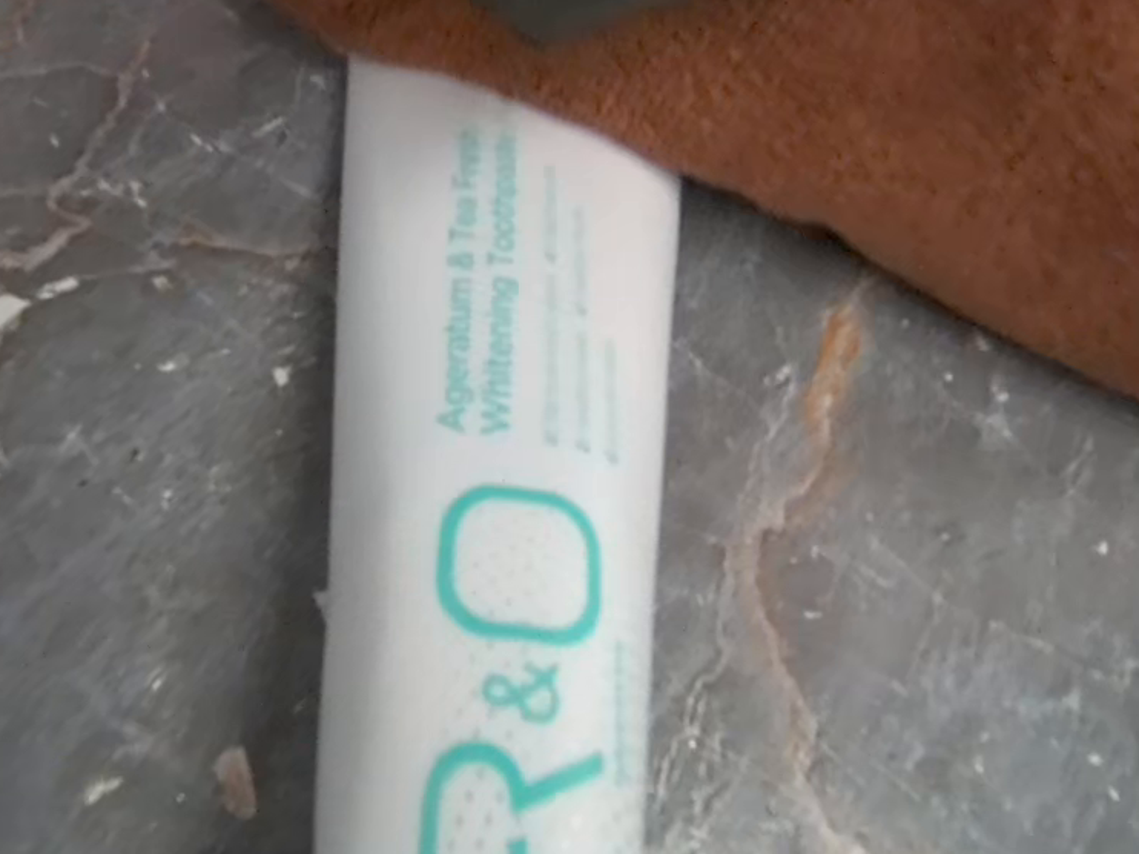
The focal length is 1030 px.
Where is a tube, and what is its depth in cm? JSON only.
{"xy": [511, 228], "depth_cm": 10.8}
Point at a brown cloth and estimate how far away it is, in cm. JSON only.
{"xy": [1053, 94], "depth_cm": 10.9}
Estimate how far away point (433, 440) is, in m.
0.097
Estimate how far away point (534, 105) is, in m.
0.116
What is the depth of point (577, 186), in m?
0.112
